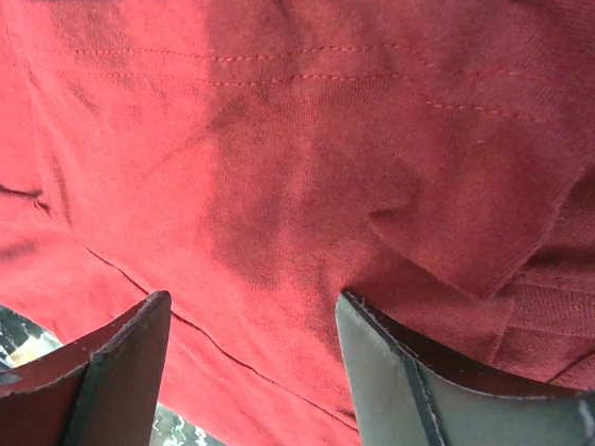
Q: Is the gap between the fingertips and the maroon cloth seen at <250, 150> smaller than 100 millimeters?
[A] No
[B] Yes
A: [B] Yes
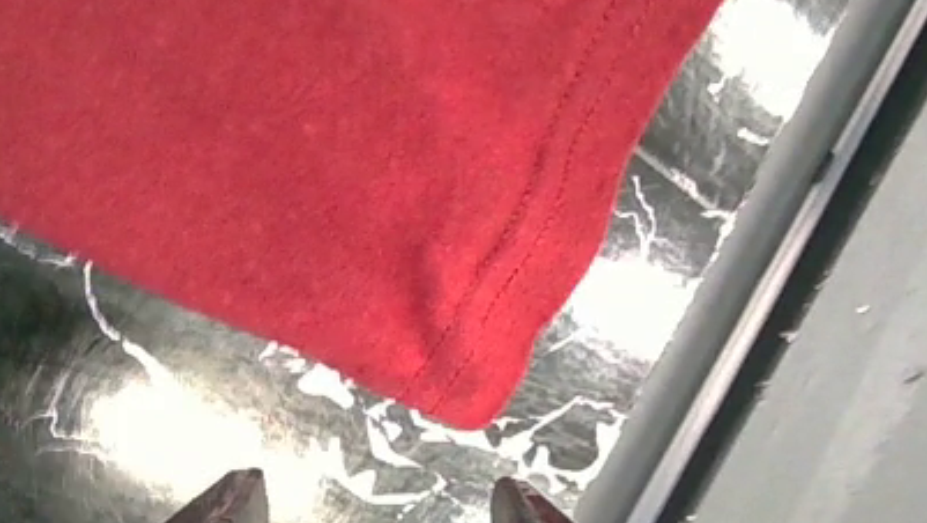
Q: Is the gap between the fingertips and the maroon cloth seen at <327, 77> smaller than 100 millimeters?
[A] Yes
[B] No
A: [A] Yes
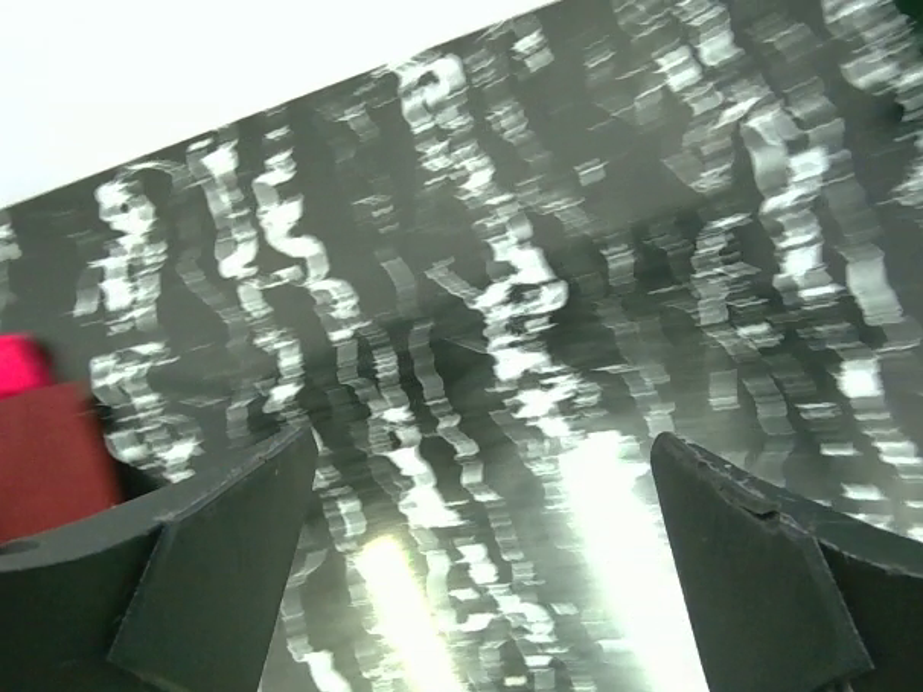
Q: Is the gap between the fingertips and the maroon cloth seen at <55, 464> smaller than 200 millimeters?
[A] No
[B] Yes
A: [A] No
